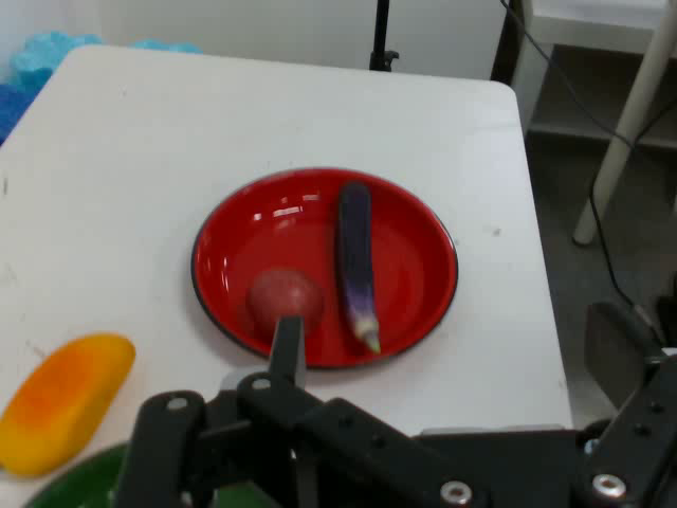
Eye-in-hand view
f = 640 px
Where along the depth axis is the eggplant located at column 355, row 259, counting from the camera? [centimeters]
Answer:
57.8cm.
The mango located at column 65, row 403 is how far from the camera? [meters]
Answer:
0.457m.
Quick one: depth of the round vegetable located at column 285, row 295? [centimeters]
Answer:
51.5cm.
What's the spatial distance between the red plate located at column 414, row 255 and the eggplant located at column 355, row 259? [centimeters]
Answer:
7.5cm.
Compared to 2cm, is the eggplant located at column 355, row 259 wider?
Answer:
Yes.
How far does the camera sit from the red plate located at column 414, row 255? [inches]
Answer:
24.6in.
